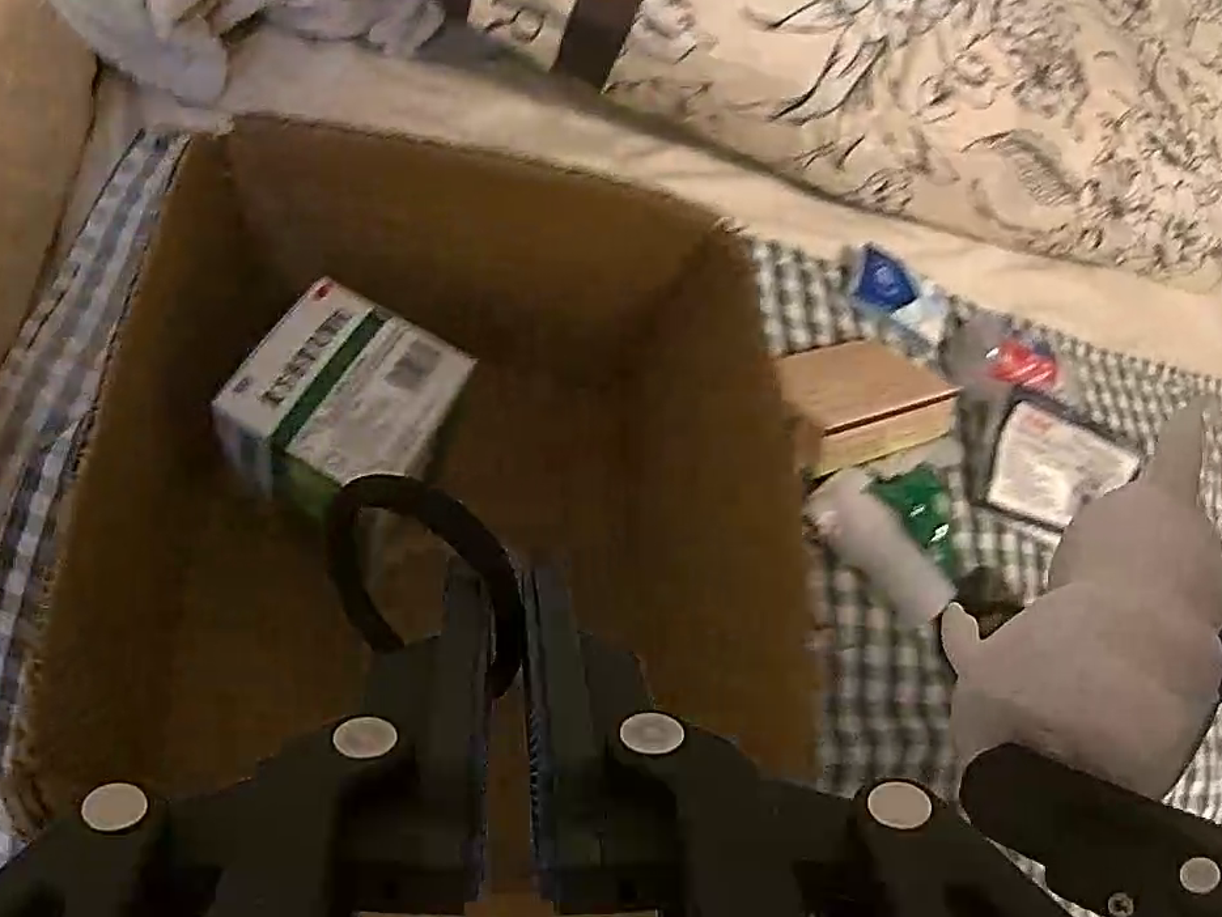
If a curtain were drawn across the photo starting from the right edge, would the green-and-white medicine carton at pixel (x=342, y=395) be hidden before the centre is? no
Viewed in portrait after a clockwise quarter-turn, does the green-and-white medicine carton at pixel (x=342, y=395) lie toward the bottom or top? top
